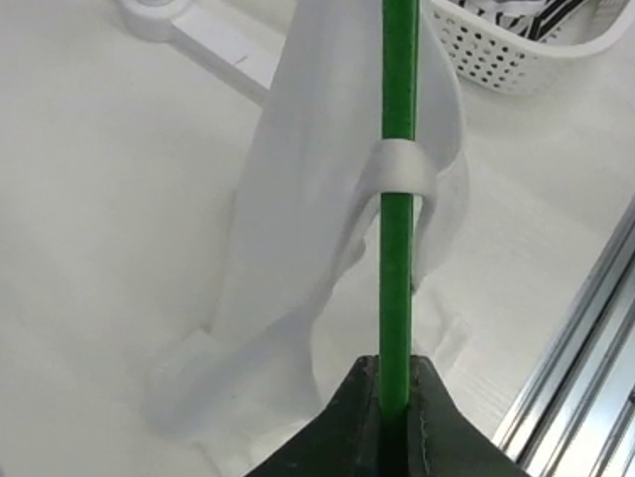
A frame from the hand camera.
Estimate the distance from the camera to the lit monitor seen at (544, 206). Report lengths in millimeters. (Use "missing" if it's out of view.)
missing

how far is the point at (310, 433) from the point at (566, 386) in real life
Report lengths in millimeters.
approximately 409mm

